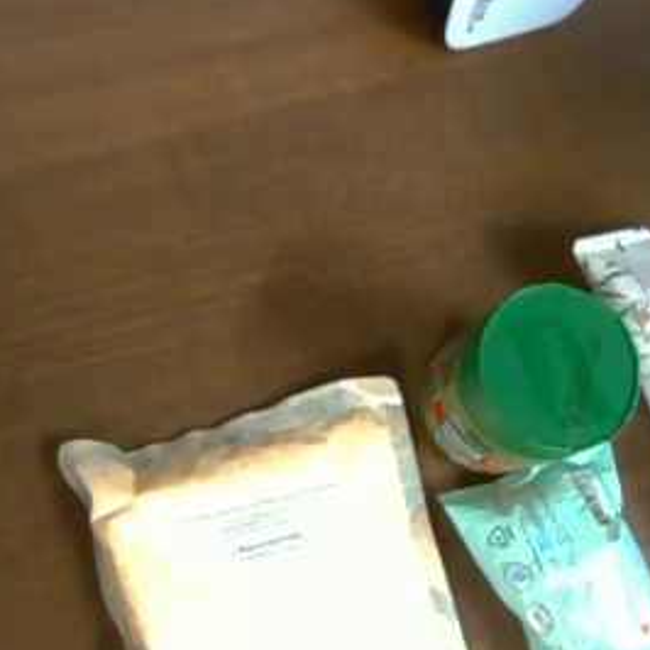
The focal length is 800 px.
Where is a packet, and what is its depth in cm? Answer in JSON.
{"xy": [270, 560], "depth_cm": 32.5}
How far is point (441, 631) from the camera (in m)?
0.337
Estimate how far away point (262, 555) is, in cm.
32.4
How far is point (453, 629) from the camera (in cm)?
34.0
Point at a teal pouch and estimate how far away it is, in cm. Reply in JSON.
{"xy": [541, 529], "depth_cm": 33.4}
